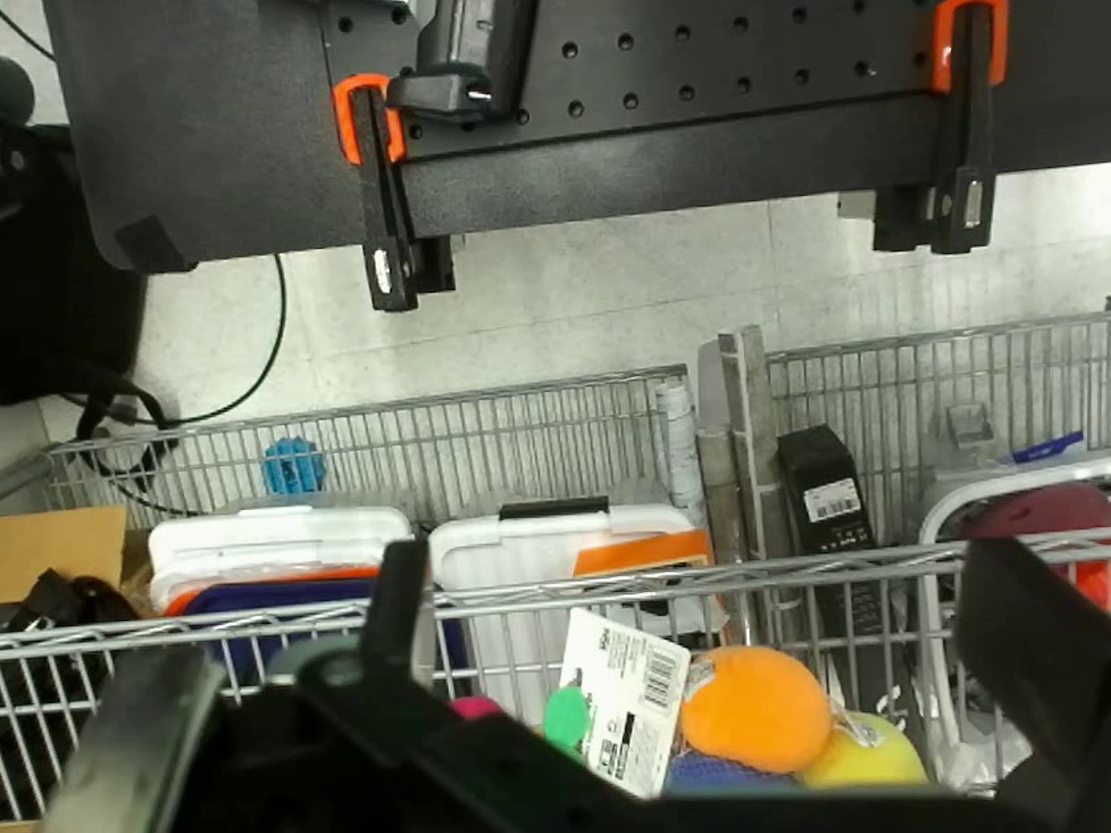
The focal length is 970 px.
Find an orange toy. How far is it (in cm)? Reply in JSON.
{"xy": [755, 709], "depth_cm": 52.9}
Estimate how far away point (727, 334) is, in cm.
108.8
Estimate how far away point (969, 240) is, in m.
0.416
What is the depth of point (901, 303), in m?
1.224
